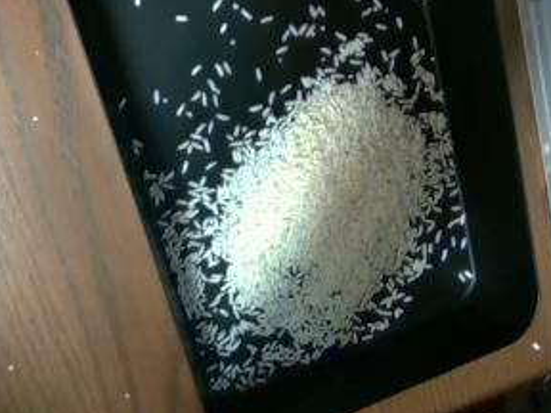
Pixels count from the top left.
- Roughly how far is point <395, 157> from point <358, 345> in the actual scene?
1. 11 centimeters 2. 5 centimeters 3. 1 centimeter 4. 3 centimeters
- 1. 11 centimeters
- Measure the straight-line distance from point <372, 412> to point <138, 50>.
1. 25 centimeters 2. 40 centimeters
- 1. 25 centimeters
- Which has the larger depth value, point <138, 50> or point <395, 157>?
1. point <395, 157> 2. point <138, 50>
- 1. point <395, 157>
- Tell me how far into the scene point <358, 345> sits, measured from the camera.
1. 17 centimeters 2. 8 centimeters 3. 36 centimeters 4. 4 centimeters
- 3. 36 centimeters
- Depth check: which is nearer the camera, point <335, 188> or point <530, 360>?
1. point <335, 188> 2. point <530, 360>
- 1. point <335, 188>
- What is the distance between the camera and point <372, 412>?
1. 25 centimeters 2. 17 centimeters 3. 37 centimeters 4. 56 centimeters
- 3. 37 centimeters
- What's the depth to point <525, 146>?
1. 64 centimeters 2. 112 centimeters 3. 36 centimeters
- 3. 36 centimeters
